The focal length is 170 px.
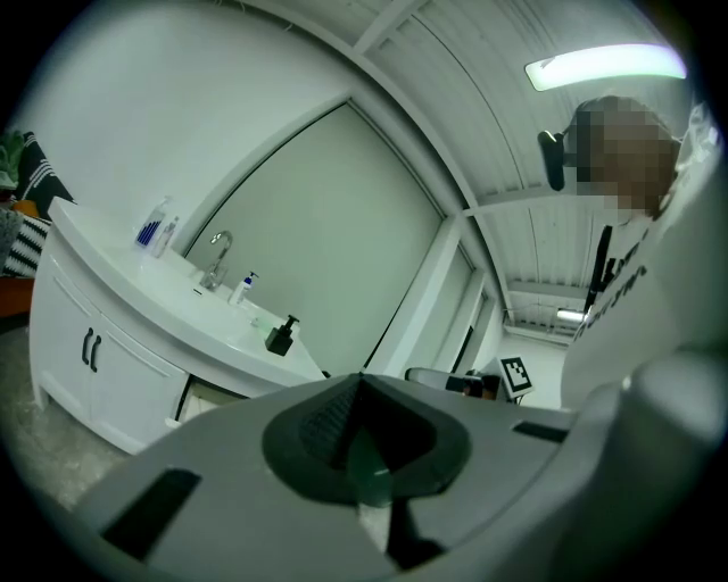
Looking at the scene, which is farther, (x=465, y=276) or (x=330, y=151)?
(x=465, y=276)

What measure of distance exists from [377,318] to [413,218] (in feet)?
3.256

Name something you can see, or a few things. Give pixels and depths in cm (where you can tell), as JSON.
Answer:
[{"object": "faucet", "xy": [214, 274], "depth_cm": 60.3}, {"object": "vanity", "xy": [126, 342]}]

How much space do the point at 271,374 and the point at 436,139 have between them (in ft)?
6.357

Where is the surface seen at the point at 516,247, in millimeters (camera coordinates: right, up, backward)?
(2036, 588, -1797)

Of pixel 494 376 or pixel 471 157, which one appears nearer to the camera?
pixel 494 376

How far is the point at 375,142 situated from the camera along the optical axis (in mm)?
1213

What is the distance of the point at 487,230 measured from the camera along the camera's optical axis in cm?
170.9

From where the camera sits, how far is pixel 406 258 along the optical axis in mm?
1531

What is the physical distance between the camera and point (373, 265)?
1342mm

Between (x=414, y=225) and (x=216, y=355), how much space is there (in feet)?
5.484

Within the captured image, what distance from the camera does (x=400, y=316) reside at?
1.501 m

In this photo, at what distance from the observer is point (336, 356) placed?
1.266 meters

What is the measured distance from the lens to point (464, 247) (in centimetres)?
203.4

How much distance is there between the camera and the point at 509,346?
9.683 ft

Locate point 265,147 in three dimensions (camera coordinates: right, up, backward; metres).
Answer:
(-0.549, 0.819, -0.728)

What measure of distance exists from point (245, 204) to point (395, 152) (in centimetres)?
134.7

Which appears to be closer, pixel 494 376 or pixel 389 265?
pixel 494 376
